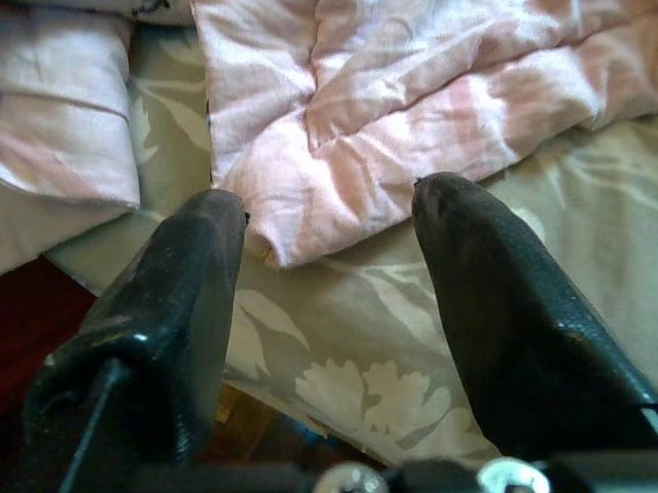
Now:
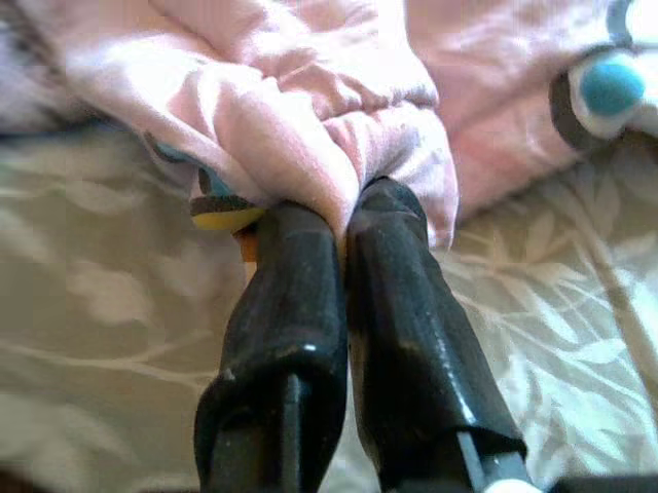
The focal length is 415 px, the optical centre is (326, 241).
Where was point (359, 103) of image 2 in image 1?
moved
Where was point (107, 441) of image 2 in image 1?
[289, 312]
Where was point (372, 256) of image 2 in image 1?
on the gripper
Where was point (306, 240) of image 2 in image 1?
on the gripper
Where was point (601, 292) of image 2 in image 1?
out of view
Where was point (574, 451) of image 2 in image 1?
out of view
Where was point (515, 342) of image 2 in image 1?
out of view
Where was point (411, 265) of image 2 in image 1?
on the gripper
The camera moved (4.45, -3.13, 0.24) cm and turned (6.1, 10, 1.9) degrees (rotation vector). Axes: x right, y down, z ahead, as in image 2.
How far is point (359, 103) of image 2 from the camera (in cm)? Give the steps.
Same point in image 1: it moved, so can't triangulate
Estimated depth ≈ 9.1 cm
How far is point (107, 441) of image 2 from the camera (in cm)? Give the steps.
Same point in image 1: (289, 312)
Lens distortion: small
Corrected for the turn = (289, 312) rotated by (-6.1, -10, -1.9) degrees = (215, 364)
Disparity in x = 215 − 107 = 108 px
Pixels from centre = 215 − 326 = -111 px
Depth = (focal length × move right − pixels from centre × move ahead) ÷ disparity = (415 × 4.45 − (-111) × 0.24) ÷ 108 = (1846.75 − (-26.64)) ÷ 108 = 1873.39 ÷ 108 = 17.3 cm
